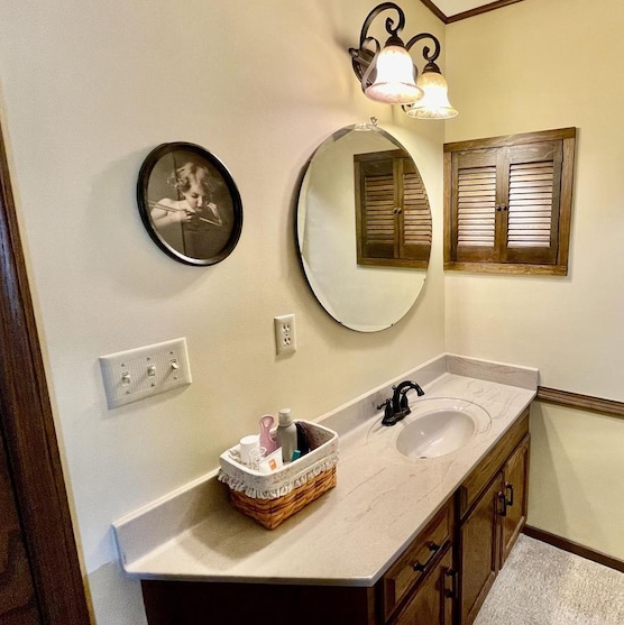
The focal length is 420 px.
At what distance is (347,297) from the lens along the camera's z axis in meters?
1.53

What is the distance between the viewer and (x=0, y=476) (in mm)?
846

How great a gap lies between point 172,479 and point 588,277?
175cm

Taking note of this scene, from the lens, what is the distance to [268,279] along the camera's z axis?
1.25 metres

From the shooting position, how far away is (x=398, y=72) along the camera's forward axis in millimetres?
1318

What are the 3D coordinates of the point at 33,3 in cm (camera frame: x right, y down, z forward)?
(-52, -58, 79)

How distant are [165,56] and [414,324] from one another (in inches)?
55.9

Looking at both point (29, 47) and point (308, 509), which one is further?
point (308, 509)

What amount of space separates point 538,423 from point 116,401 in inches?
73.5

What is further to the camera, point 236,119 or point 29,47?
point 236,119

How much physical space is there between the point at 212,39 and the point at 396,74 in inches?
23.3

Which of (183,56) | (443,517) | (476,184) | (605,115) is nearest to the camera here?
(183,56)

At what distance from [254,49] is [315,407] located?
3.64 feet

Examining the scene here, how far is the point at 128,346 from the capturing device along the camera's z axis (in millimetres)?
968

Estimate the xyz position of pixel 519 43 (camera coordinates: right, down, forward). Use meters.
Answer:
(0.89, -1.15, 1.73)

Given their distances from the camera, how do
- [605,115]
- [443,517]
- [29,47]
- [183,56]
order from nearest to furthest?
[29,47], [183,56], [443,517], [605,115]

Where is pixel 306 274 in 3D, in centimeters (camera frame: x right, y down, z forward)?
(-1, -12, 135)

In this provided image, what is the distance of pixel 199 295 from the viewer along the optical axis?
108cm

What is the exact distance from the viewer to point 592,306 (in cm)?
173

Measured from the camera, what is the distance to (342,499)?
1.19 metres

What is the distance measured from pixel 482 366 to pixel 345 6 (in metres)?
1.66

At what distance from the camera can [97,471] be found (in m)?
0.95

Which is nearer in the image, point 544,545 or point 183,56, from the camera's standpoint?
point 183,56
